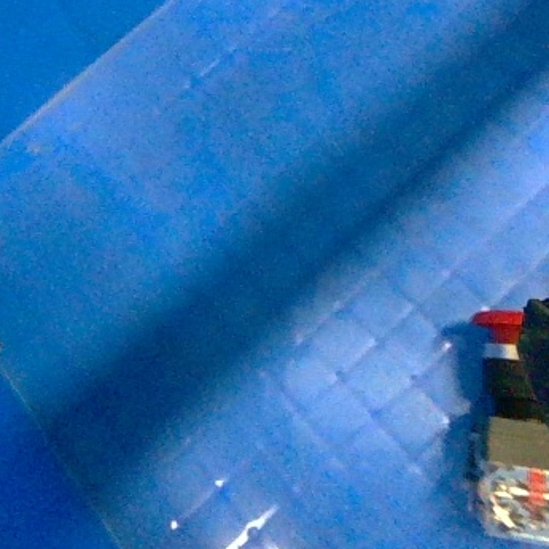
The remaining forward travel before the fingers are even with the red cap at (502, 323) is 10.7 centimetres.
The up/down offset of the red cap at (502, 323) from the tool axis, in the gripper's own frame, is 9.9 centimetres down.
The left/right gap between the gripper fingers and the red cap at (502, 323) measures 10.4 centimetres to the right.
